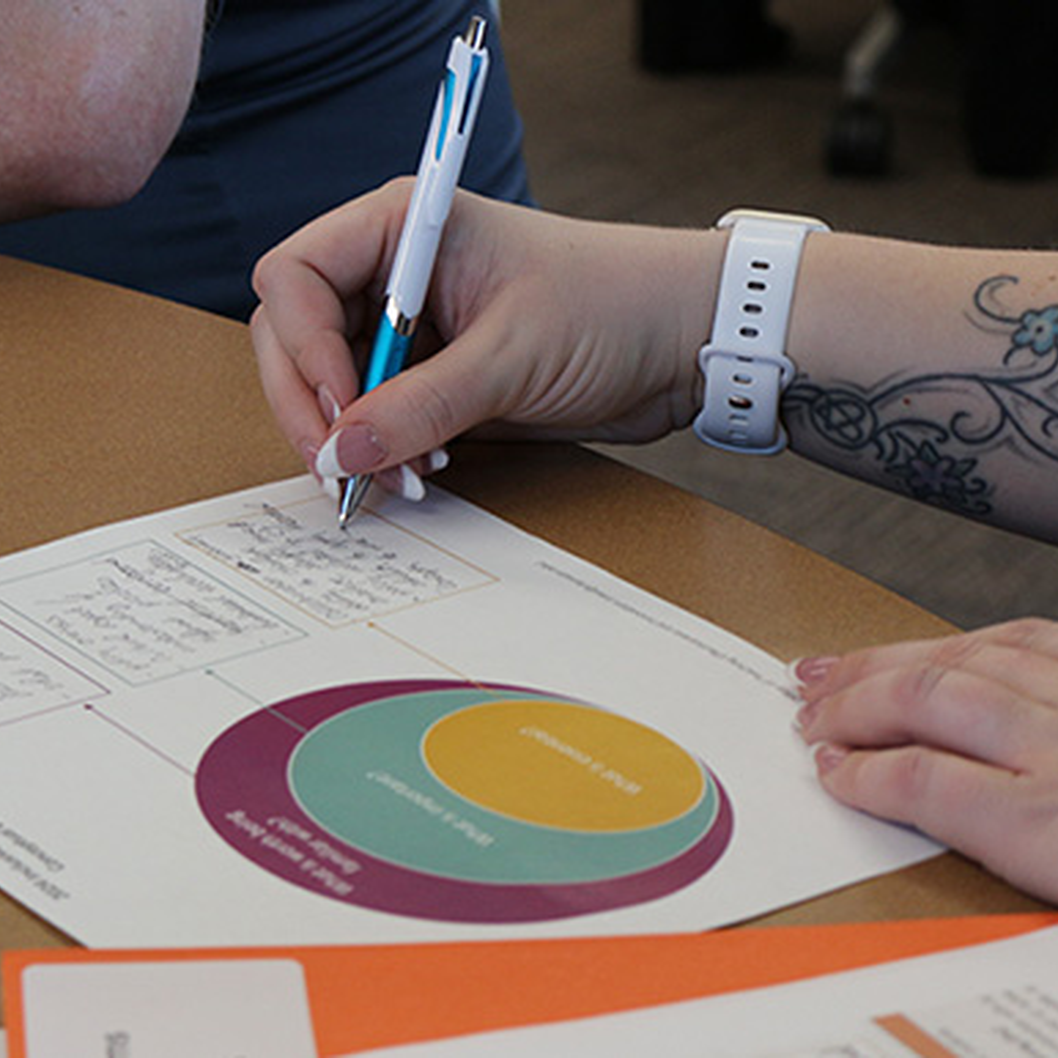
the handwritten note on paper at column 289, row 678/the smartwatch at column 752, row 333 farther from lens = smartwatch
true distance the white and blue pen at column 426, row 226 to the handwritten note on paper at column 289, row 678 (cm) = 14
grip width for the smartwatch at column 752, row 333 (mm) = 19
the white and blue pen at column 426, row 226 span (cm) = 13
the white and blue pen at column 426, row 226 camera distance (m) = 0.71
